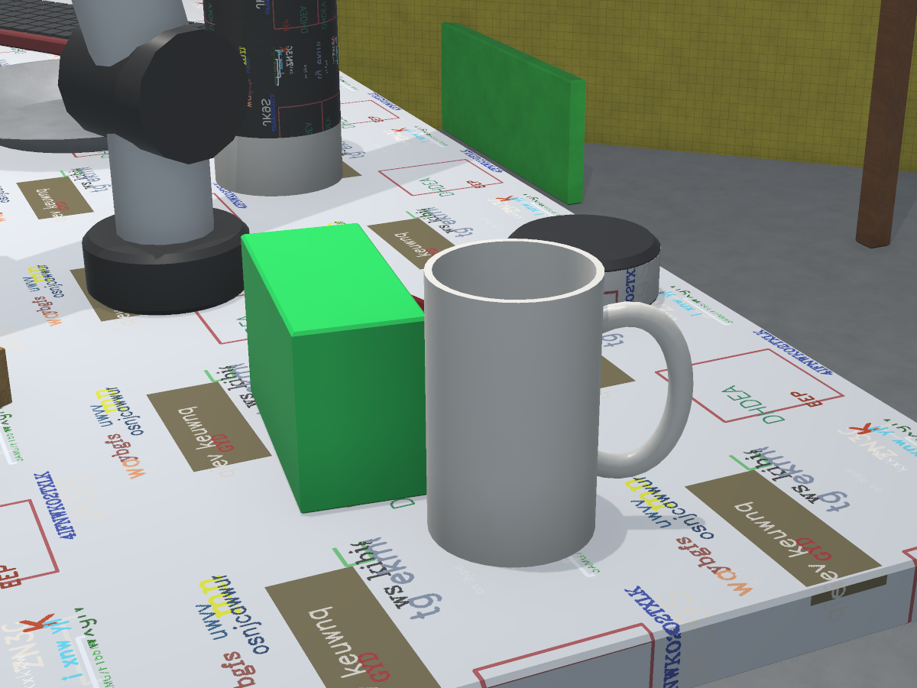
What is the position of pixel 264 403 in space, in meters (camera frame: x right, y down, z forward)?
(-0.088, 0.027, 0.685)

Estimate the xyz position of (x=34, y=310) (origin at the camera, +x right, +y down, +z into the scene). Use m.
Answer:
(-0.232, -0.018, 0.825)

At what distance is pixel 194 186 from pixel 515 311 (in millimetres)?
329

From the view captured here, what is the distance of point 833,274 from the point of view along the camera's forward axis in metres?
2.79

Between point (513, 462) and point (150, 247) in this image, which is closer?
point (513, 462)

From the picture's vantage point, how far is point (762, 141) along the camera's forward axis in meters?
3.46

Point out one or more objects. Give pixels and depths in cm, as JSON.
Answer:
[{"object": "block", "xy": [336, 365], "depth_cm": 59.9}]

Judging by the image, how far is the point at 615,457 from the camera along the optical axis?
0.60m

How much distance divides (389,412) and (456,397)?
0.192 feet

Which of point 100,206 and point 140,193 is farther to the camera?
point 100,206

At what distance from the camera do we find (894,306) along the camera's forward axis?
2647 mm

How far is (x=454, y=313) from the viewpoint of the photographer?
550 millimetres

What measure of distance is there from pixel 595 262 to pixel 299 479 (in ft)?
0.49

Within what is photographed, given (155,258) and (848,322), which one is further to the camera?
(848,322)

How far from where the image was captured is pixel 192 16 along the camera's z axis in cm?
155.9

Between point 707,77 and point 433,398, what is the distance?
299.4 centimetres

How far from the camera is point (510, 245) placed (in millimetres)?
599

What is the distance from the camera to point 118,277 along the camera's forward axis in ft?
2.66
